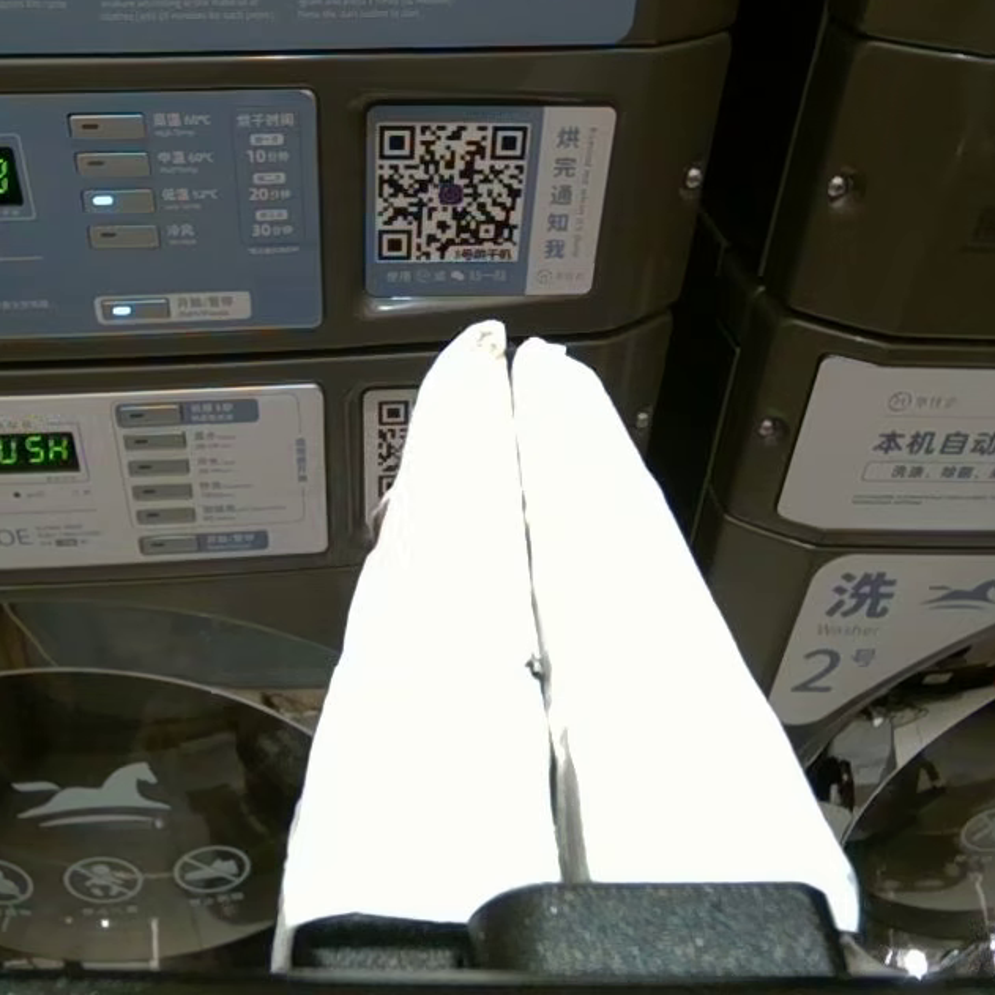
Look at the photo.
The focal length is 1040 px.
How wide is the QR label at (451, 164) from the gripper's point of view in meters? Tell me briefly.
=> The true width of the QR label at (451, 164) is 0.061 m.
